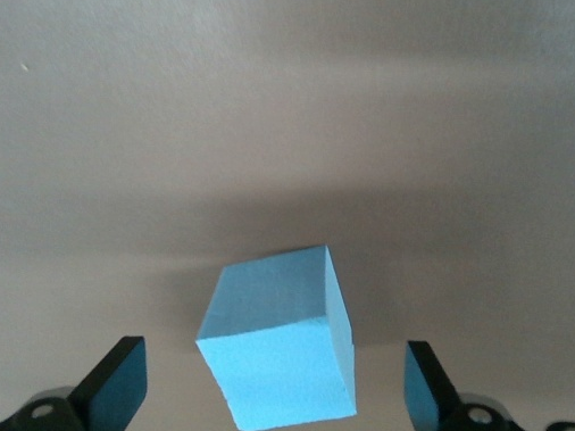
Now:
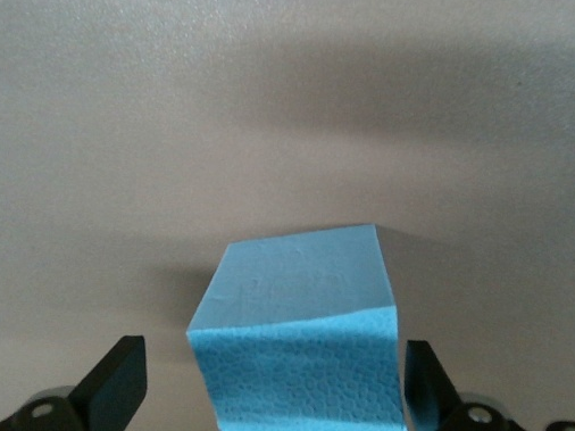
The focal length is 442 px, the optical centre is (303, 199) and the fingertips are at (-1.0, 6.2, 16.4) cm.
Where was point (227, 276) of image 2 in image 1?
[222, 296]
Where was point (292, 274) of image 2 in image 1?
[265, 292]
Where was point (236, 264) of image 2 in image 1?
[229, 285]
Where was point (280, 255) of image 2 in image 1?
[258, 276]
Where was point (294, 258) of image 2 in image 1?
[268, 279]
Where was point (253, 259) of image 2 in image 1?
[240, 281]
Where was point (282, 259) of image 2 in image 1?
[259, 280]
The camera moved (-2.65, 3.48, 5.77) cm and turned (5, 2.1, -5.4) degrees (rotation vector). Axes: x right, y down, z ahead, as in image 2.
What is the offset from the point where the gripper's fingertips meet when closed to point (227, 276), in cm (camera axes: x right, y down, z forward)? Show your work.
Match in image 1: (222, 296)
Lens distortion: small
Corrected for the turn = (222, 296) rotated by (-5, -2.1, 5.4) degrees = (192, 329)
Parallax in y = 329 − 276 = 53 px
Pixels from centre = 329 − 199 = 130 px
Depth = (focal length × move down − pixels from centre × move ahead) ÷ parallax = (442 × 3.48 − 130 × 5.77) ÷ 53 = (1538.16 − 750.1) ÷ 53 = 788.06 ÷ 53 = 14.9 cm
Right of the camera = (x − centre x) × depth ÷ focal length = (227 − 303) × 14.9 ÷ 442 = -2.6 cm
Down from the camera = (y − centre y) × depth ÷ focal length = (276 − 199) × 14.9 ÷ 442 = 2.6 cm
Offset = (right, down, depth) − fingertips = (-2.6, 2.6, 14.9) − (-1.0, 6.2, 16.4) = (-1.6, -3.6, -1.5) cm
Is that point where the fingertips would close? no
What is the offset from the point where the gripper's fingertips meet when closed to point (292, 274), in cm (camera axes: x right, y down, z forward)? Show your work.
Match in image 1: (265, 292)
Lens distortion: small
Corrected for the turn = (265, 292) rotated by (-5, -2.1, 5.4) degrees = (237, 329)
Parallax in x = 237 − 292 = -55 px
Pixels from centre = 237 − 303 = -66 px
Depth = (focal length × move right − pixels from centre × move ahead) ÷ parallax = (442 × (-2.65) − (-66) × 5.77) ÷ (-55) = (-1171.3 − (-380.82)) ÷ (-55) = -790.48 ÷ (-55) = 14.4 cm
Right of the camera = (x − centre x) × depth ÷ focal length = (292 − 303) × 14.4 ÷ 442 = -0.4 cm
Down from the camera = (y − centre y) × depth ÷ focal length = (274 − 199) × 14.4 ÷ 442 = 2.4 cm
Offset = (right, down, depth) − fingertips = (-0.4, 2.4, 14.4) − (-1.0, 6.2, 16.4) = (0.6, -3.8, -2.0) cm
Is that point where the fingertips would close? no
